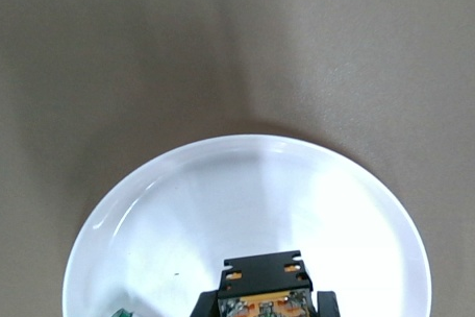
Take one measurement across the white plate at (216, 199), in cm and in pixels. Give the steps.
Actual size ≈ 17.2 cm
Edges: (75, 243), (422, 246)
Apparent size = √((422 - 75)² + (246 - 243)²) = 347 px
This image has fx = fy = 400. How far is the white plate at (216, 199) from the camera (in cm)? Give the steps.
Distance = focal length × actual size / apparent size = 400 × 17.2 / 347 = 19.8 cm
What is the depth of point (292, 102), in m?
0.198
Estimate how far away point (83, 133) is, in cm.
19.4
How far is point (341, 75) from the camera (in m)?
0.196
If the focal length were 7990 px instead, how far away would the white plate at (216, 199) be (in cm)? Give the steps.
Distance = focal length × actual size / apparent size = 7990 × 17.2 / 347 = 396.0 cm
